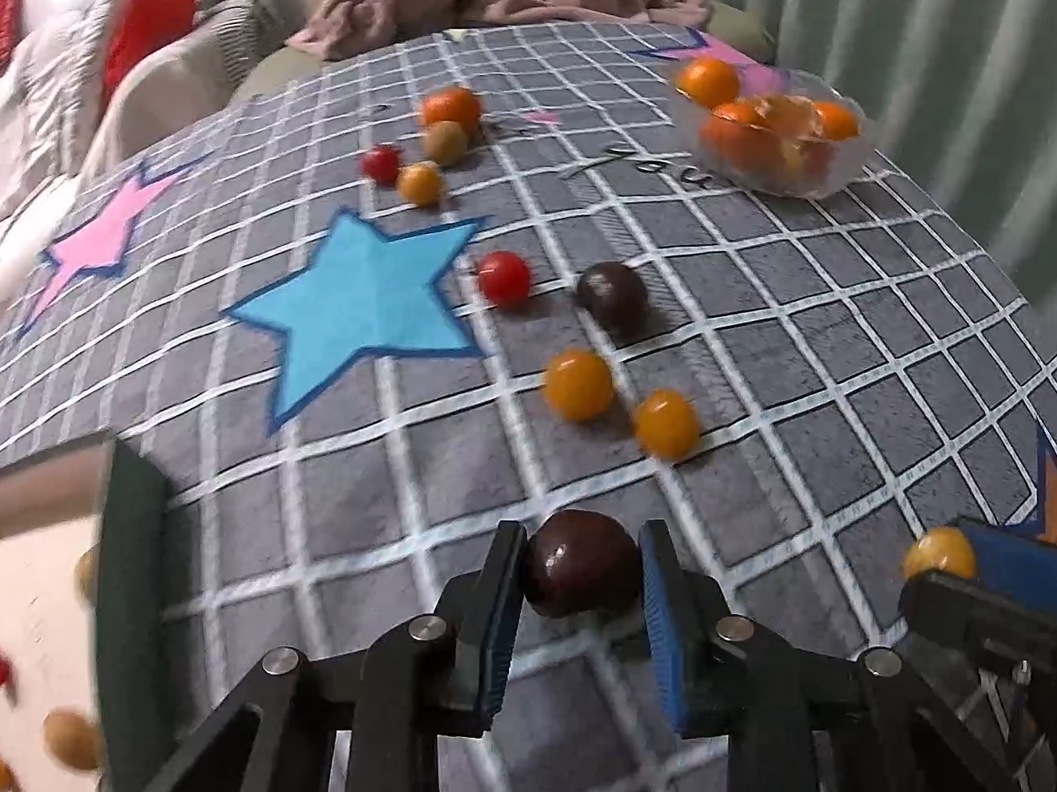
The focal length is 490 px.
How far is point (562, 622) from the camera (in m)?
0.126
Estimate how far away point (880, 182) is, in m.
0.262
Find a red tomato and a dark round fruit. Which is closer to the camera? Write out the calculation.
Red tomato: at (504, 279), depth ≈ 17.5 cm
Dark round fruit: at (584, 563), depth ≈ 10.6 cm
Depths: 10.6 < 17.5
Closer to the camera: dark round fruit
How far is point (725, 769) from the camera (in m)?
0.102
